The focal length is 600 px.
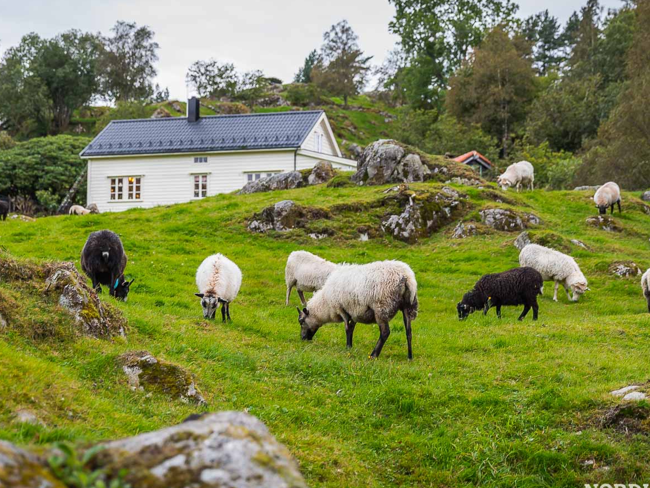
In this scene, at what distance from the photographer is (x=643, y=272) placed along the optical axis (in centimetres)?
2173

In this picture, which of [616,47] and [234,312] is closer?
[234,312]

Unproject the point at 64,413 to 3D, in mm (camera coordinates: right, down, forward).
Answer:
(-2668, 1734, 6294)

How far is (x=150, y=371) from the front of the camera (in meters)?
7.98

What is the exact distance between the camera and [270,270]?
22426 millimetres

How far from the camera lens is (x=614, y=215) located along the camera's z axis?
1221 inches

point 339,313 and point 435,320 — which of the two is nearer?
point 339,313

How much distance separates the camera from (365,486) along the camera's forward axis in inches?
265

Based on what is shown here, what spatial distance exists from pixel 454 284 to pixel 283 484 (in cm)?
1861

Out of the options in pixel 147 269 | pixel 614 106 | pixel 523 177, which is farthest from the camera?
pixel 614 106

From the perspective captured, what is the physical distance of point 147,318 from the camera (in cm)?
1174

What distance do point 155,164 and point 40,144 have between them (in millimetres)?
13401

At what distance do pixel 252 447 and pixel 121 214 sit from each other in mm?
31357

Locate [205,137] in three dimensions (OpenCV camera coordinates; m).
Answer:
(-9.72, -8.64, 49.11)

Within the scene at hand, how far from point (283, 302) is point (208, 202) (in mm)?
17504

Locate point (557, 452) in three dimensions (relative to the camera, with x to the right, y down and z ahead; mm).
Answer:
(3045, 2728, 7759)

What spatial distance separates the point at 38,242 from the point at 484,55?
52768 mm

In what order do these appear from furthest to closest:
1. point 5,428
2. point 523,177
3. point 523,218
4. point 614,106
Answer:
point 614,106
point 523,177
point 523,218
point 5,428

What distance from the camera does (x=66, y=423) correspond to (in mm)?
6023

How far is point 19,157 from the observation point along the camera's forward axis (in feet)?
171

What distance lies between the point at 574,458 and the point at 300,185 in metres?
31.7

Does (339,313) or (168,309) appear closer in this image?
(339,313)

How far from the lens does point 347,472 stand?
6908mm
